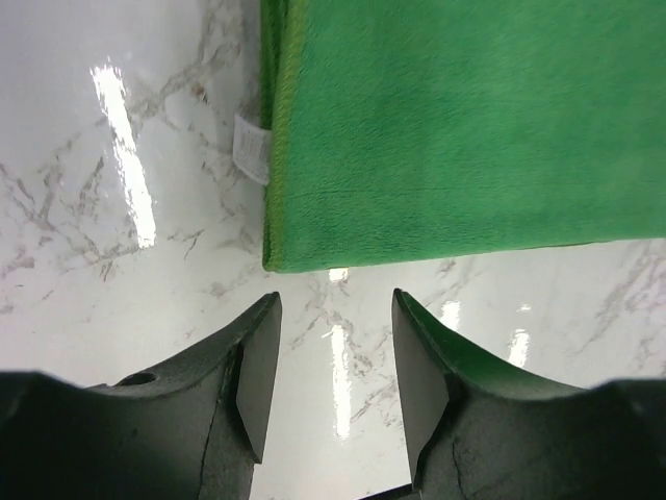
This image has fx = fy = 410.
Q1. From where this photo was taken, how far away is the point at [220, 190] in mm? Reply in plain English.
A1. Estimated at 175mm.

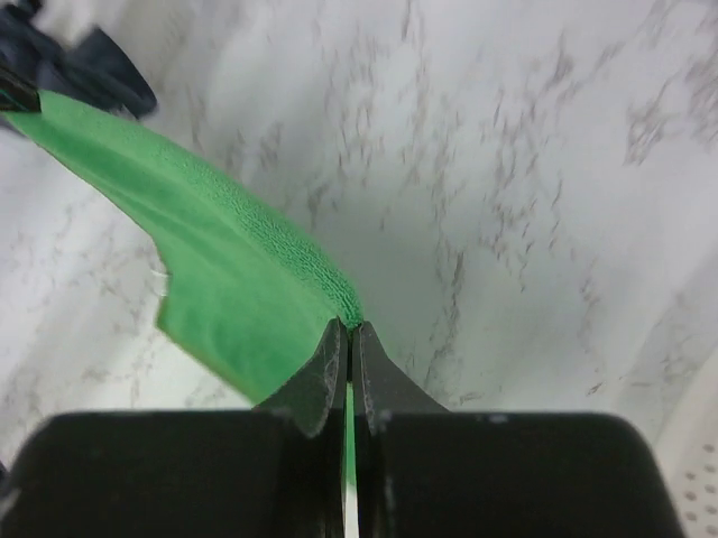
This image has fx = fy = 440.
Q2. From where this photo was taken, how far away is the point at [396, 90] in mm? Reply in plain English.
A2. Estimated at 405mm.

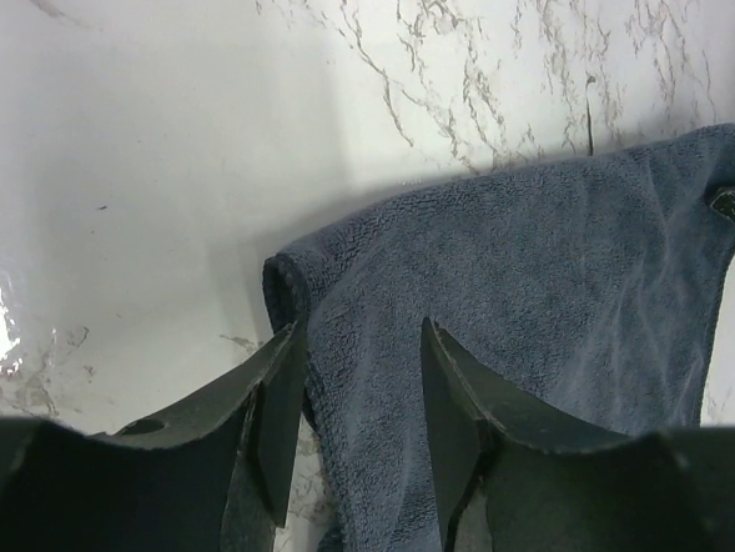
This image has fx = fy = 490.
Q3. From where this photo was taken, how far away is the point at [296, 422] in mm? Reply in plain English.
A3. Estimated at 126mm.

